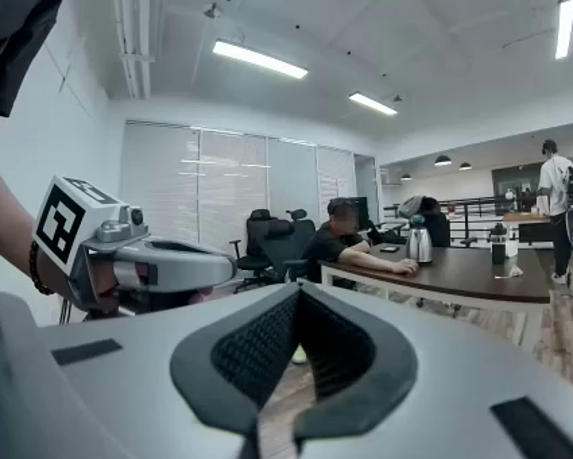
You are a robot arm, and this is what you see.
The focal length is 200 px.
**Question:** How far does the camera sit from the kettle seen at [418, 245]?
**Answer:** About 103.7 cm.

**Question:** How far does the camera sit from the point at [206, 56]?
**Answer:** About 245.8 cm.

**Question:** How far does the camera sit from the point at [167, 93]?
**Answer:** About 243.0 cm.

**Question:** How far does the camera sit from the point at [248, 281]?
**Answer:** About 304.9 cm.

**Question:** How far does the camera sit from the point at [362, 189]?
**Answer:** About 483.7 cm.

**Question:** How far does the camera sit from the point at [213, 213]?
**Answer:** About 296.5 cm.

